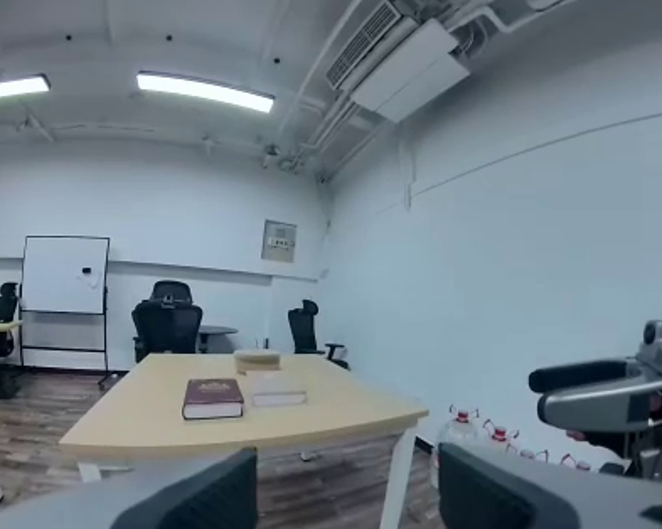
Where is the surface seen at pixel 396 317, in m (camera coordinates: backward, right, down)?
(-2.114, 0.571, 0.450)

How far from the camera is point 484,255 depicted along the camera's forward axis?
4.851 ft

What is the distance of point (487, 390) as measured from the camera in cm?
122.7

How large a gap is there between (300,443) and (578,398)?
574mm

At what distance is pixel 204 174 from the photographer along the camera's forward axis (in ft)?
10.565

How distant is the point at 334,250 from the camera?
3.427 m

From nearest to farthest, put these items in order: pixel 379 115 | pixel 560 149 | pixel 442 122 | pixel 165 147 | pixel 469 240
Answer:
pixel 560 149 → pixel 469 240 → pixel 442 122 → pixel 379 115 → pixel 165 147

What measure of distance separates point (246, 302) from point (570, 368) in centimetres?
346.3

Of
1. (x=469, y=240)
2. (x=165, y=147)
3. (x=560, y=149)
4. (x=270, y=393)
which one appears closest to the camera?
(x=270, y=393)

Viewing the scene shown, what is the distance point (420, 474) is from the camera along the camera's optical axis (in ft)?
3.988

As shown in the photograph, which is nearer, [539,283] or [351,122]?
[539,283]

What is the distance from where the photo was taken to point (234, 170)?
3395mm

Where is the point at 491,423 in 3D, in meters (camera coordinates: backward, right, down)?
(-1.130, 0.956, 0.903)

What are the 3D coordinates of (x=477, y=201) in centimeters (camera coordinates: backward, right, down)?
(-159.7, 97.8, -46.6)

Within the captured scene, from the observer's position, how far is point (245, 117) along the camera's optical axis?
9.477 ft

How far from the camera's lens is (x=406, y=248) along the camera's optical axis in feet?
7.109

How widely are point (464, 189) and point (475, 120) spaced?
22.39 inches

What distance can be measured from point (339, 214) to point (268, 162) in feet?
3.940

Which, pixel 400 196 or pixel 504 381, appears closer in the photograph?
pixel 504 381

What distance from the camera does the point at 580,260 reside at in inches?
37.21

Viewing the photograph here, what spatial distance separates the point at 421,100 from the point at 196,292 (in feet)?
10.452

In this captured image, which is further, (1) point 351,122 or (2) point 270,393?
(1) point 351,122

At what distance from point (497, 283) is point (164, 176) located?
3742 mm
